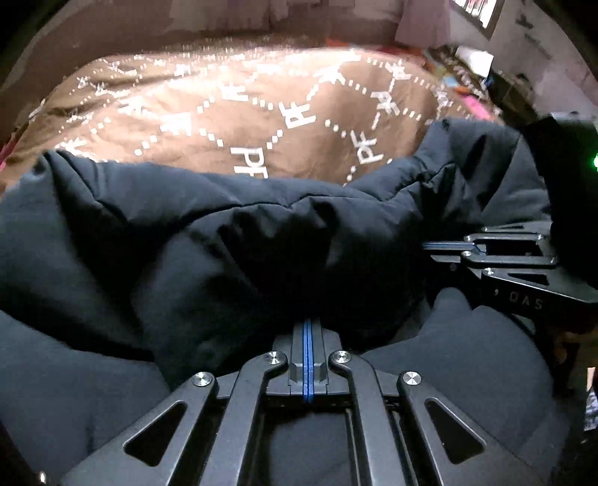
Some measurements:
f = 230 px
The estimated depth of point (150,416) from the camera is 4 centimetres.
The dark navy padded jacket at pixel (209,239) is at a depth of 7 centimetres.
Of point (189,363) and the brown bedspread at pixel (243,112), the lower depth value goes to point (189,363).
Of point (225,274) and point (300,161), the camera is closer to point (225,274).
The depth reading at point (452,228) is 15 centimetres.
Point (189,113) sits 15 centimetres from the camera.
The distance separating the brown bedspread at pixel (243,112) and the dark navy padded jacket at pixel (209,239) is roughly 14 centimetres.
